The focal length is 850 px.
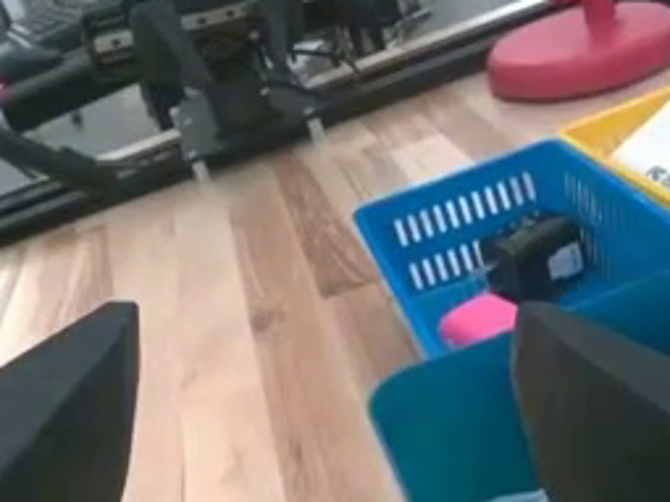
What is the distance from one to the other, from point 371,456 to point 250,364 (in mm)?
111

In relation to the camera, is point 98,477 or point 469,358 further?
point 469,358

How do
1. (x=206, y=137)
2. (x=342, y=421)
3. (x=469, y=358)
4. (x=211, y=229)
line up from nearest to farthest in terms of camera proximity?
(x=469, y=358)
(x=342, y=421)
(x=211, y=229)
(x=206, y=137)

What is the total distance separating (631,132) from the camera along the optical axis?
0.463m

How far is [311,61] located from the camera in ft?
2.718

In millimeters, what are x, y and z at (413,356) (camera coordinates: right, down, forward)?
(36, 50, 423)

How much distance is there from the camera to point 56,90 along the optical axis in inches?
41.56

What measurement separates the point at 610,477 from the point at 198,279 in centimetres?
49.5

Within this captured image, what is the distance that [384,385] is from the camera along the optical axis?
11.49 inches

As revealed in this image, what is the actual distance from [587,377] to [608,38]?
0.617 m

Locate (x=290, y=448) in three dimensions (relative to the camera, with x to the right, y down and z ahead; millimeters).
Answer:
(-21, 88, 390)

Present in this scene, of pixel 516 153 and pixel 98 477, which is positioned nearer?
pixel 98 477

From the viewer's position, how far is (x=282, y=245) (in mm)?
574

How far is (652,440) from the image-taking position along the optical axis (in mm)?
81

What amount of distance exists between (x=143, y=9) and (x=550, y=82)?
30.9 centimetres

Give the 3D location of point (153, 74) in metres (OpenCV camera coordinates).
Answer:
(-0.123, -0.119, 0.561)

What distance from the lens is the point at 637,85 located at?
2.088ft

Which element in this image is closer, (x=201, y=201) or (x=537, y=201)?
(x=537, y=201)

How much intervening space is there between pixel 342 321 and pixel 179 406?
98 mm

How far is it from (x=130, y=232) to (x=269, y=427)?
317 millimetres

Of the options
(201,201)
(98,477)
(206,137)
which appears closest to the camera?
(98,477)

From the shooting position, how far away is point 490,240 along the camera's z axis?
0.428 m

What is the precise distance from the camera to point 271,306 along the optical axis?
507mm
